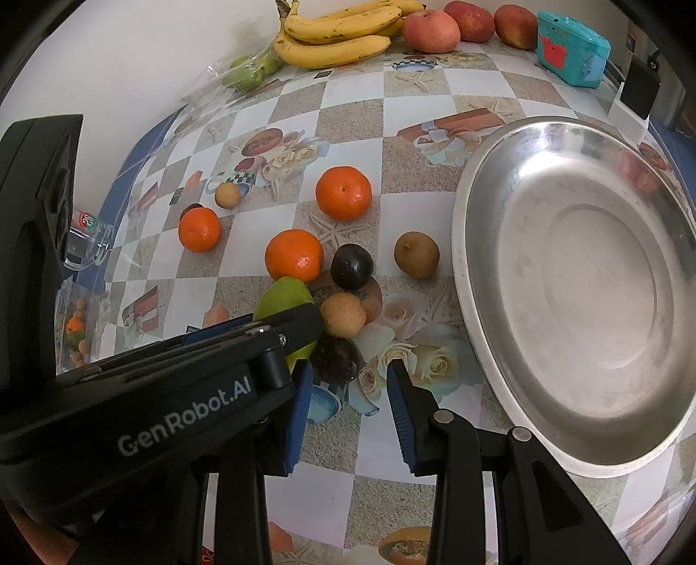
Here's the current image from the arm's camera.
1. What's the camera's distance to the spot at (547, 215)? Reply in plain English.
The camera sees the spot at (547, 215) at a depth of 135 mm.
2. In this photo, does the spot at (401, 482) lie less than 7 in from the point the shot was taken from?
Yes.
